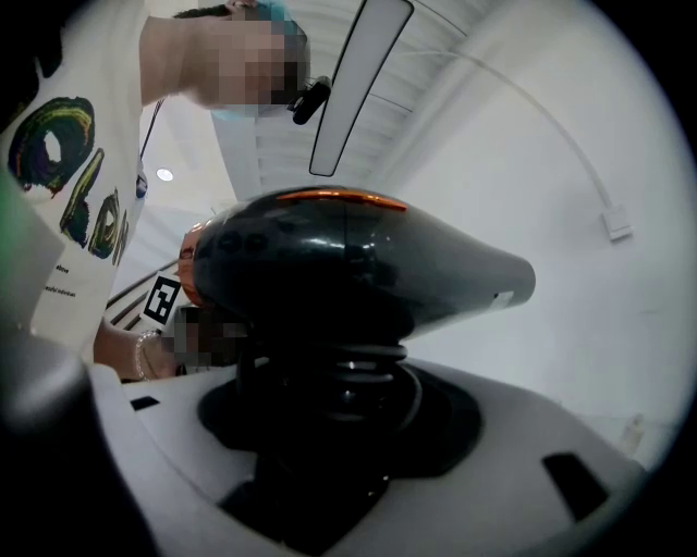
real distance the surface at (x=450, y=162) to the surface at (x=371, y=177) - 110.8 centimetres
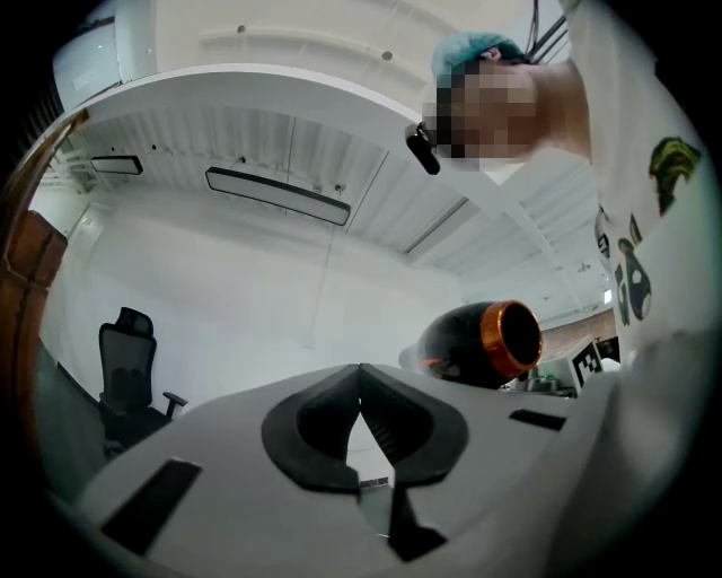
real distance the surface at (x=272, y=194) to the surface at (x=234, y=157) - 71.2 centimetres
